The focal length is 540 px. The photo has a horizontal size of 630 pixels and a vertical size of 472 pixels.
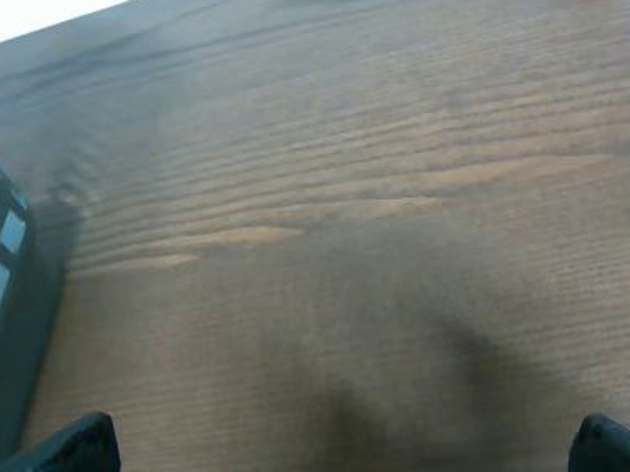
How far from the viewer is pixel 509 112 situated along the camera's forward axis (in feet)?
0.984

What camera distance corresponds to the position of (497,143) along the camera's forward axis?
0.947 ft

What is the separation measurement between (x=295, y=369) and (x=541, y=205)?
5.54 inches

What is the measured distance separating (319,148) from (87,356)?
0.172 metres

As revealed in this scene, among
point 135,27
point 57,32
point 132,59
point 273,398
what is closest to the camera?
point 273,398

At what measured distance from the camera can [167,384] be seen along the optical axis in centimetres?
25.7

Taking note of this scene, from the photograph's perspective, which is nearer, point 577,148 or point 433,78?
point 577,148

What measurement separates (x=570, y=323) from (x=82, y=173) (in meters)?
0.323

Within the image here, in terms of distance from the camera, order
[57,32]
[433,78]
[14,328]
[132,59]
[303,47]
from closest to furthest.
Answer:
[14,328]
[433,78]
[303,47]
[132,59]
[57,32]

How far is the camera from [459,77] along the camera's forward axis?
0.330 metres

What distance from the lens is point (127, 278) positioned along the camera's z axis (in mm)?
308

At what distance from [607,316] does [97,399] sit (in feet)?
0.772

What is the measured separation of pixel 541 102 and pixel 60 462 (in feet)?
0.962

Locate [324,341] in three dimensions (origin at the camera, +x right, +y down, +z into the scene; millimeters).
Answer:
(5, 48, 246)

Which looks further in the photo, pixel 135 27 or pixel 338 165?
pixel 135 27

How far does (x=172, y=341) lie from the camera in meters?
0.271

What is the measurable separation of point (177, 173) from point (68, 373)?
137 mm

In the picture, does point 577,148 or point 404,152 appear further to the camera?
point 404,152

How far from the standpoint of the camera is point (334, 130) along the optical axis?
0.334 meters

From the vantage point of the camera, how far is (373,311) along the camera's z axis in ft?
0.815

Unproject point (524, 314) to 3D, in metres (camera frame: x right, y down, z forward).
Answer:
(0.089, 0.034, 0.225)

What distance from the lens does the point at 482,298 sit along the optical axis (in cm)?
23.5

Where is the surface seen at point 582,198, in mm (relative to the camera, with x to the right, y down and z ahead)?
(128, -18, 252)
